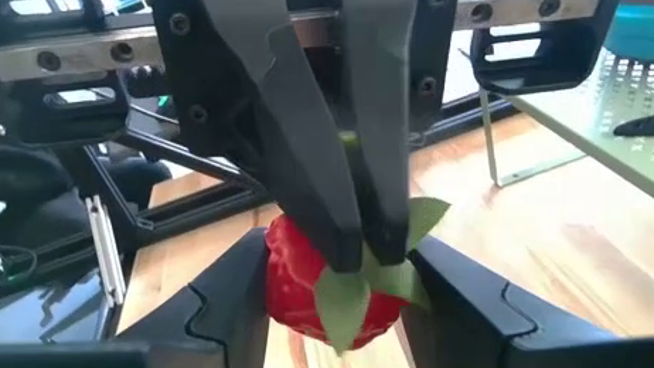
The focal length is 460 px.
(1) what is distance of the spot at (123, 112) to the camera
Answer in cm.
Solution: 13.7 cm
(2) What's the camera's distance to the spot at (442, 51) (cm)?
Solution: 12.5 cm
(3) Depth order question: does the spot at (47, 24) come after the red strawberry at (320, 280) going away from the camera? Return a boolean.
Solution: true
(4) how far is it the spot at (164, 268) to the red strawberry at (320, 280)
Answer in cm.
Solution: 57.9 cm
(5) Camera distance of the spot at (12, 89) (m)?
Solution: 0.126 m
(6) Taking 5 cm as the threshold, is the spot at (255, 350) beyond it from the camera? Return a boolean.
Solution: true
